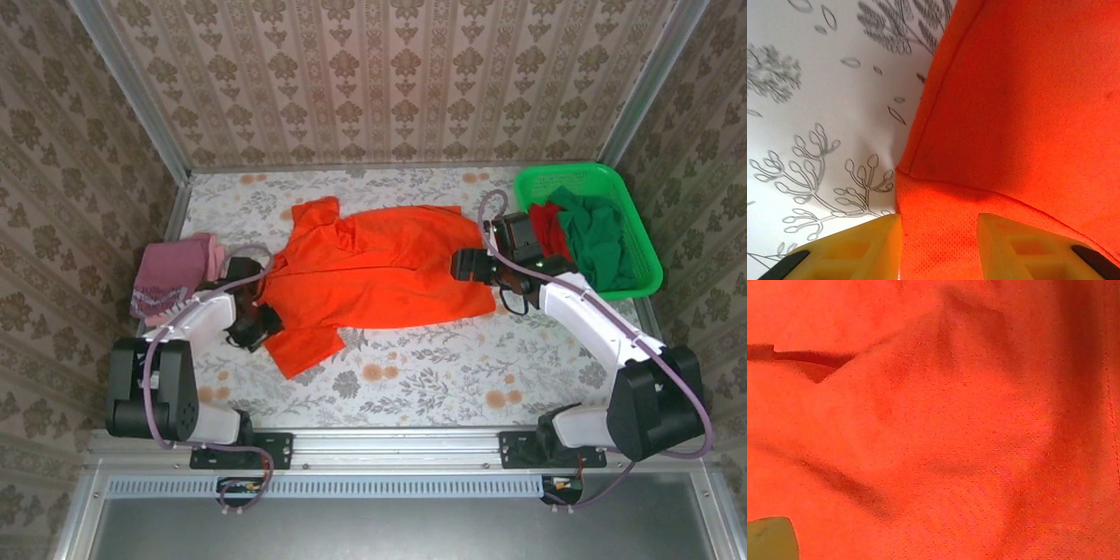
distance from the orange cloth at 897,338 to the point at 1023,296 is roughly 8 centimetres
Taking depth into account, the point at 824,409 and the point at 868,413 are 3 centimetres apart.
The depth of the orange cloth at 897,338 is 24 centimetres.
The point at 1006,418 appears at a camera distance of 21 centimetres.
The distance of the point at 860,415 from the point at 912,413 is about 3 centimetres.
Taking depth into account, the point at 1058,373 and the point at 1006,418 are 4 centimetres apart.
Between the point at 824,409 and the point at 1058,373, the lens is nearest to the point at 1058,373.
